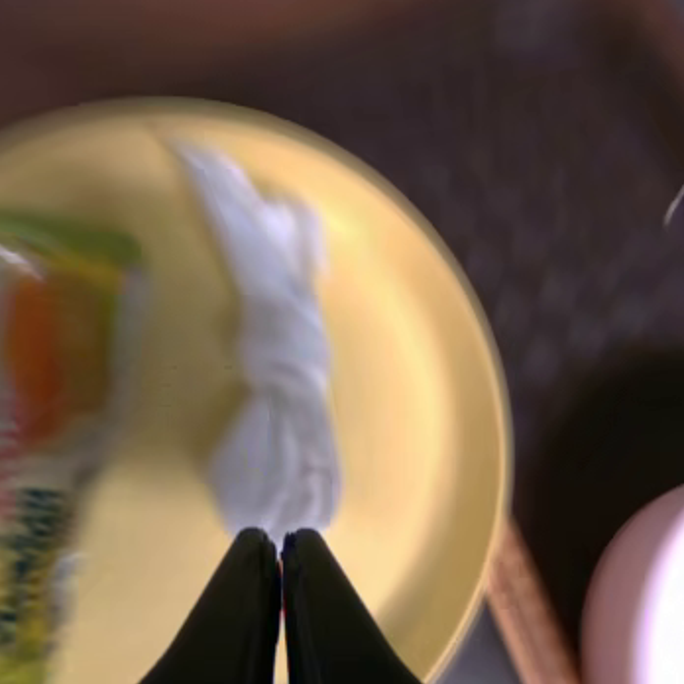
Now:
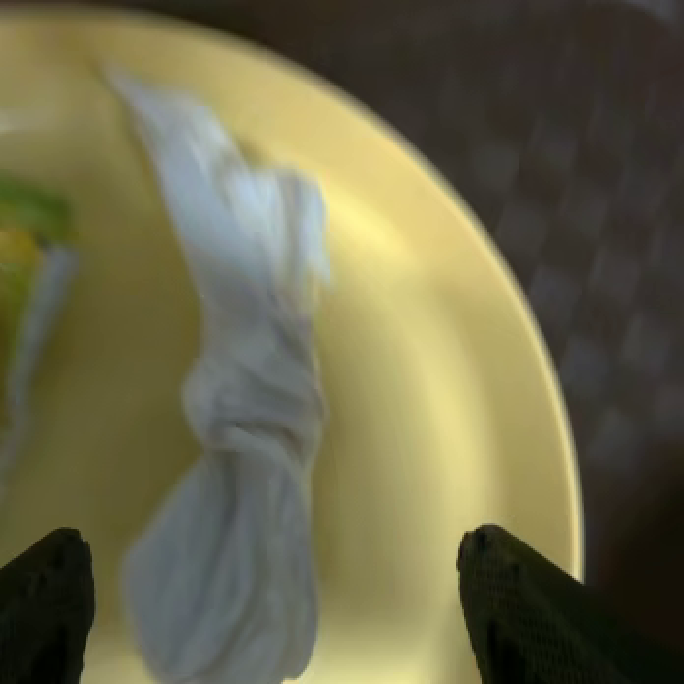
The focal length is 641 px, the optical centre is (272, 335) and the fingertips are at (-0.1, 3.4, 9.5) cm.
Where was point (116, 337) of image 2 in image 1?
[180, 325]
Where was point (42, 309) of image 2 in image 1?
[128, 311]
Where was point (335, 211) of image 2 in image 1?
[329, 225]
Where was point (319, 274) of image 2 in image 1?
[322, 269]
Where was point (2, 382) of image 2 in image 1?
[109, 361]
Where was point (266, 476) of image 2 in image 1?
[292, 402]
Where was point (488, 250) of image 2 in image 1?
[433, 239]
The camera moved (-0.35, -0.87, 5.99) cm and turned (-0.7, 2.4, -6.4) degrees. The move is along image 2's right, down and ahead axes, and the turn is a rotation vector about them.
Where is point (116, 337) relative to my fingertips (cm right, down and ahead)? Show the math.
Same point in image 1: (180, 325)
Lens distortion: small
Corrected for the turn = (180, 325) rotated by (0.7, -2.4, 6.4) degrees = (155, 305)
Shift in x = 155 - 116 = 39 px
Pixels from centre = 155 - 272 = -117 px
Depth = (focal length * move right - pixels from centre * move ahead) / shift = (641 * (-0.35) - (-117) * 5.99) / 39 = (-224.35 - (-700.83)) / 39 = 476.48 / 39 = 12.2 cm
Right of the camera = (x - centre x) * depth / focal length = (116 - 272) * 12.2 / 641 = -3.0 cm
Down from the camera = (y - centre y) * depth / focal length = (337 - 335) * 12.2 / 641 = 0.0 cm
From the fingertips = (right, down, depth) - fingertips = (-3.0, 0.0, 12.2) - (-0.1, 3.4, 9.5) = (-2.9, -3.4, 2.7) cm
Would closing now pinch that exact spot? no
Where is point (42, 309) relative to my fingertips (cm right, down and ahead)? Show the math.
Same point in image 1: (128, 311)
Lens distortion: small
Corrected for the turn = (128, 311) rotated by (0.7, -2.4, 6.4) degrees = (104, 285)
Shift in x = 104 - 42 = 62 px
Pixels from centre = 104 - 272 = -168 px
Depth = (focal length * move right - pixels from centre * move ahead) / shift = (641 * (-0.35) - (-168) * 5.99) / 62 = (-224.35 - (-1006.32)) / 62 = 781.97 / 62 = 12.6 cm
Right of the camera = (x - centre x) * depth / focal length = (42 - 272) * 12.6 / 641 = -4.5 cm
Down from the camera = (y - centre y) * depth / focal length = (309 - 335) * 12.6 / 641 = -0.5 cm
From the fingertips = (right, down, depth) - fingertips = (-4.5, -0.5, 12.6) - (-0.1, 3.4, 9.5) = (-4.4, -3.9, 3.1) cm
Would closing now pinch that exact spot? no
